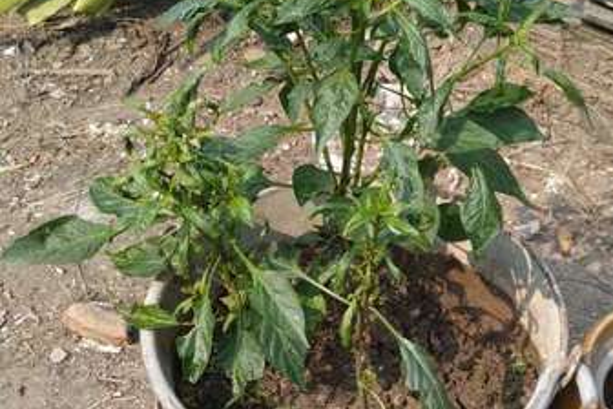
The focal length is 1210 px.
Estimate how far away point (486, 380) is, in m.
0.99
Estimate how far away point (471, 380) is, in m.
0.99
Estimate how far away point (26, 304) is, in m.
1.33
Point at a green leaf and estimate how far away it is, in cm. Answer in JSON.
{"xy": [280, 324], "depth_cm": 81.7}
